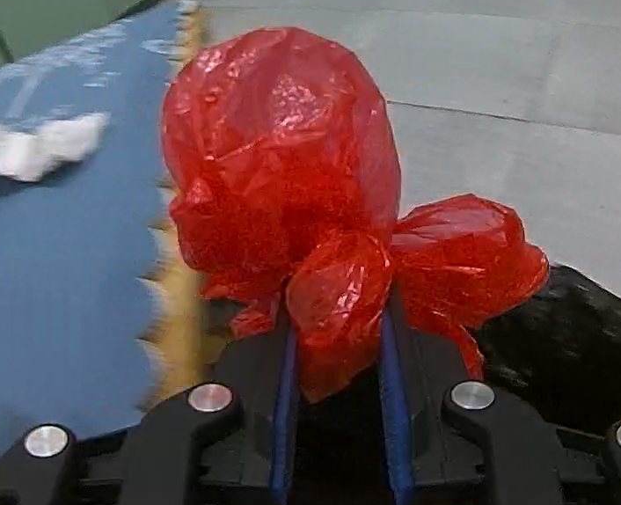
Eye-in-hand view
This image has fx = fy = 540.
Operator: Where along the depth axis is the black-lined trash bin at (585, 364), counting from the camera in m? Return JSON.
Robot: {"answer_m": 0.418}
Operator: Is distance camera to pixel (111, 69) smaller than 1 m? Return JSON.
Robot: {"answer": true}
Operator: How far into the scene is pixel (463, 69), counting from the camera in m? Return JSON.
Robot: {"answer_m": 1.223}
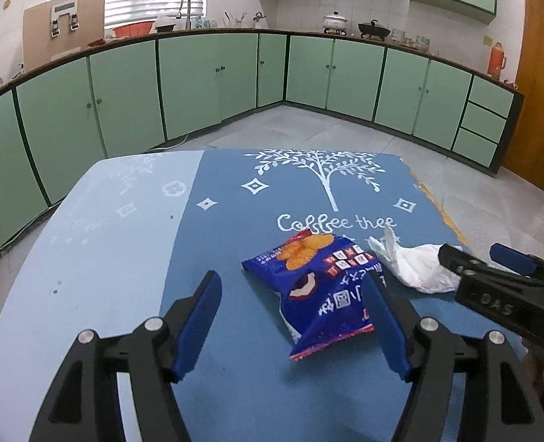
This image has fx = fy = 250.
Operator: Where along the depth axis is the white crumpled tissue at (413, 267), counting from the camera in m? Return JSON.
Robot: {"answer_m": 0.199}
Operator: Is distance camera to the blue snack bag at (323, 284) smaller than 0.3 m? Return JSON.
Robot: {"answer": true}
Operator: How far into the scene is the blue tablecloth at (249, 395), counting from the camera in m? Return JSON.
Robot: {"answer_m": 0.134}
